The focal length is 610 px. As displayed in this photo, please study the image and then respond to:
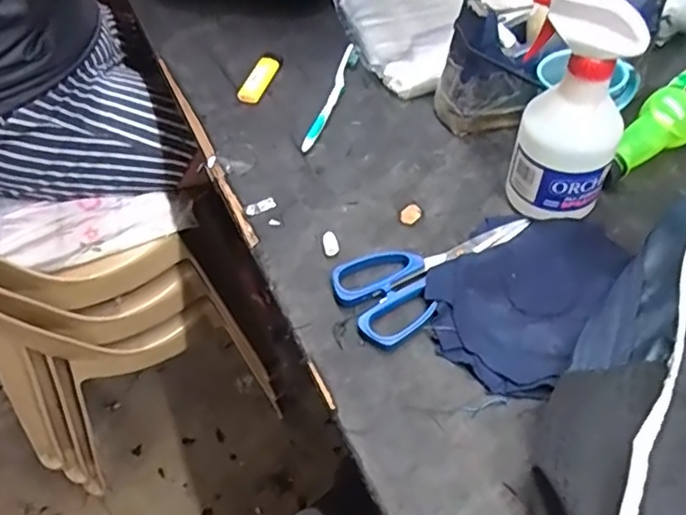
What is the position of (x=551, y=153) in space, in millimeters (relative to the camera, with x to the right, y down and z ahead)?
(165, -82, 478)

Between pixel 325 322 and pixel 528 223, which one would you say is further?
pixel 528 223

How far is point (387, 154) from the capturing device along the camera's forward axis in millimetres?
601

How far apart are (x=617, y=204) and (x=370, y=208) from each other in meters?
0.223

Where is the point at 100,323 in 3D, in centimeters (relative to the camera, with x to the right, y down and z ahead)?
(-34.0, 9.2, 84.9)

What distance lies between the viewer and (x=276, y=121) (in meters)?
0.632

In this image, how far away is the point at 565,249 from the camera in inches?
19.74

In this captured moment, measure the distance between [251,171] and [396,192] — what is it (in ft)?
0.466

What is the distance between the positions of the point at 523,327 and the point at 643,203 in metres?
0.193

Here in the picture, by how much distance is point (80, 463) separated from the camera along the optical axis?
1183mm

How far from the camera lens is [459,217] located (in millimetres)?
541

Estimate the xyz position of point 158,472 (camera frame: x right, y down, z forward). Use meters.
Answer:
(-0.378, 0.439, 1.241)

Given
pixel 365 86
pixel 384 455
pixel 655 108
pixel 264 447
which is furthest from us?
pixel 264 447

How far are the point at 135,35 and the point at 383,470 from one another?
82.6 cm

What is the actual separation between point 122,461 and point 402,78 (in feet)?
3.413

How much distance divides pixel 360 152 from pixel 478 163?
11.7 cm

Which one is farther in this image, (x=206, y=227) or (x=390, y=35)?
(x=206, y=227)

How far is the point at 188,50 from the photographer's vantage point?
721mm

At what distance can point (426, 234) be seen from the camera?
533 millimetres

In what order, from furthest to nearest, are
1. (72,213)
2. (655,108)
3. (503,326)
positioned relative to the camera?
(72,213), (655,108), (503,326)

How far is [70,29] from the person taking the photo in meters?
0.745

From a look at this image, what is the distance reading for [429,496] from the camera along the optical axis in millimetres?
395

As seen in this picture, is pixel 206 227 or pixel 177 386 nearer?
pixel 206 227
